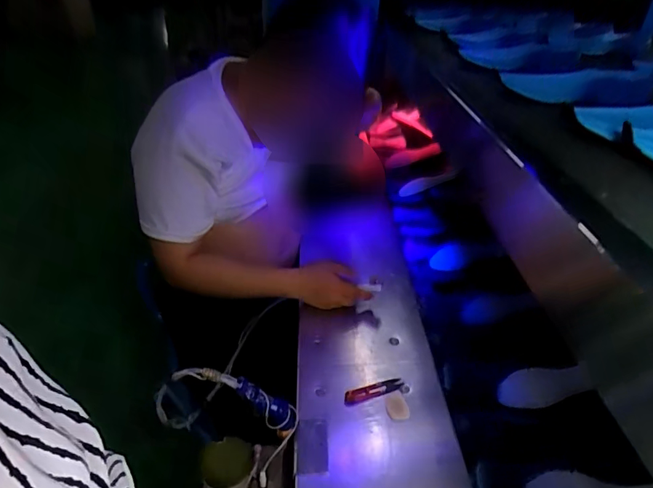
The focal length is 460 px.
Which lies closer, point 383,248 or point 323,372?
point 323,372

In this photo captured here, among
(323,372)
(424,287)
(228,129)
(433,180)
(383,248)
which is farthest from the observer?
(433,180)

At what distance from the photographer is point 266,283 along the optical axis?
0.904m

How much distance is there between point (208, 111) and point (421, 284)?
63.6 centimetres

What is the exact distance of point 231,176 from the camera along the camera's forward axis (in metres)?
0.895

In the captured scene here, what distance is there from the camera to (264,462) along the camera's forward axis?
69.6cm

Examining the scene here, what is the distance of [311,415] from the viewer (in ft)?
2.383

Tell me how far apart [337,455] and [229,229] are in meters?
0.482

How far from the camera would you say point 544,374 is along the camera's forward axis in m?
0.803

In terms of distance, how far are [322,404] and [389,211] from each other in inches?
28.43

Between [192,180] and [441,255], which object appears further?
[441,255]

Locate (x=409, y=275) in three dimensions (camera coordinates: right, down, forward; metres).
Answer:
(0.213, 0.082, 1.182)

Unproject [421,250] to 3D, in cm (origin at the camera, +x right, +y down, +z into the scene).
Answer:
(25.4, 1.7, 123.2)

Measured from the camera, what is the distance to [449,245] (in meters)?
1.144

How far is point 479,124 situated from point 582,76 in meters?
0.313

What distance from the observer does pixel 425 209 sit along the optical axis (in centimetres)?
131.4

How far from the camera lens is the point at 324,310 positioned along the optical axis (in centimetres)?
92.5

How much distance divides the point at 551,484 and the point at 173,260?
2.424 ft

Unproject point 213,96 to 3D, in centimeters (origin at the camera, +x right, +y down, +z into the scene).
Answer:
(-22.2, -29.0, 90.2)

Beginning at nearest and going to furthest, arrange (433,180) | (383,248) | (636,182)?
(636,182) → (383,248) → (433,180)

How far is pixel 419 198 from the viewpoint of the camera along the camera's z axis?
4.717ft

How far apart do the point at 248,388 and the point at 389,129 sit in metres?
1.587

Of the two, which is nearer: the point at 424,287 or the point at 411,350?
the point at 411,350
